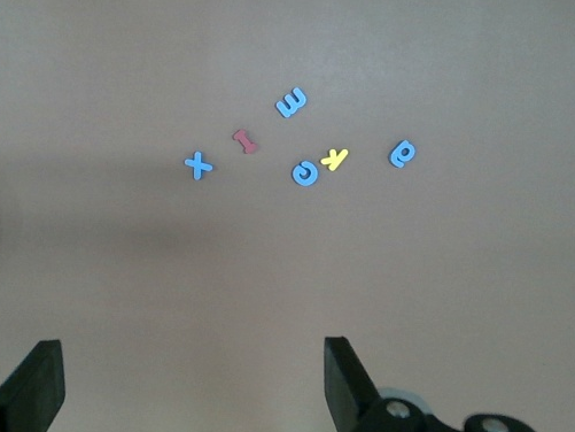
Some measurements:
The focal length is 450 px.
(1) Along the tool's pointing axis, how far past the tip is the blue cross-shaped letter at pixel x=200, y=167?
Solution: approximately 44.4 cm
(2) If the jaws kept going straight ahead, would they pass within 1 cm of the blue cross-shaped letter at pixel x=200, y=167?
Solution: no
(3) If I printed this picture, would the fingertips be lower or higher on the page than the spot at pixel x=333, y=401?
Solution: higher
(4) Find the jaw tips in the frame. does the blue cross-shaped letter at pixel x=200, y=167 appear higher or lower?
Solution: higher
